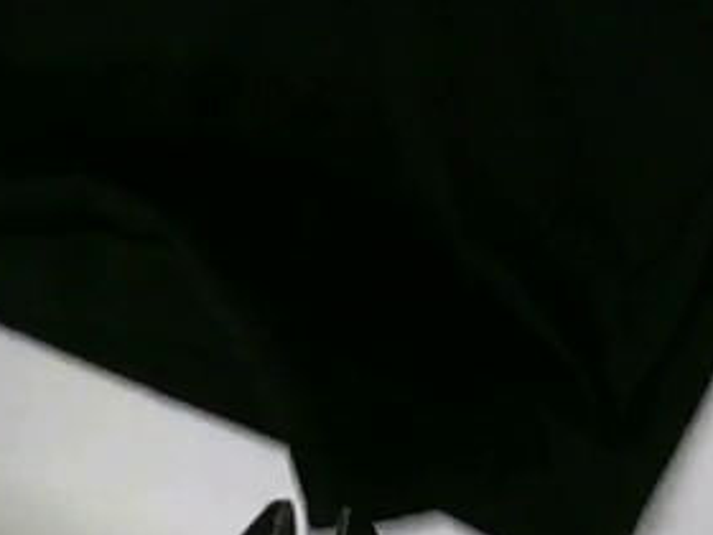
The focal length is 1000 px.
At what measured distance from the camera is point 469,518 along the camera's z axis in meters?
0.29

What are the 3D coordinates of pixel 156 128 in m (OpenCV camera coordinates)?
(-0.056, -0.038, 0.285)

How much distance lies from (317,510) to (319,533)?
15 mm

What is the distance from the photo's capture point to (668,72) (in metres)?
0.22

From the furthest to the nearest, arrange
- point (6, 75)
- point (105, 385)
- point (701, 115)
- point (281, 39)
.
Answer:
point (105, 385) > point (6, 75) > point (281, 39) > point (701, 115)

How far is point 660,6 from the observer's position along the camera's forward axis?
216 millimetres

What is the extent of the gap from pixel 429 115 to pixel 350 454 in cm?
10.9

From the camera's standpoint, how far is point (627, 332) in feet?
0.80

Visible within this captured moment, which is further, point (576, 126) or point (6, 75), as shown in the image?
point (6, 75)

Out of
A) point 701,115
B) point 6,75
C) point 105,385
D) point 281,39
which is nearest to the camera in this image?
point 701,115

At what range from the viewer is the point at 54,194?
306 millimetres

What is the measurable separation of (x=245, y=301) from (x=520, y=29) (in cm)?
10.8

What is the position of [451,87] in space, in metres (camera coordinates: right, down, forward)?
(0.022, -0.041, 0.239)

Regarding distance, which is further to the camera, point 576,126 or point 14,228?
point 14,228

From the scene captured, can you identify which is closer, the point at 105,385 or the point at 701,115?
the point at 701,115

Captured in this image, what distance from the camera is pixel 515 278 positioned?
24.7 cm

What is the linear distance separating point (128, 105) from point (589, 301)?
5.42 inches

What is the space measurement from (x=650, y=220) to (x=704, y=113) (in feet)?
0.09

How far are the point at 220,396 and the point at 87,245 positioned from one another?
63 mm

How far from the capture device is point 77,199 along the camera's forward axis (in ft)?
0.99

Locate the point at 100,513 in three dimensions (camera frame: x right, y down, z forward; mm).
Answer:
(-103, 99, 392)

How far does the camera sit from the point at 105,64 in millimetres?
284

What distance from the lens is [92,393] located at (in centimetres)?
35.9
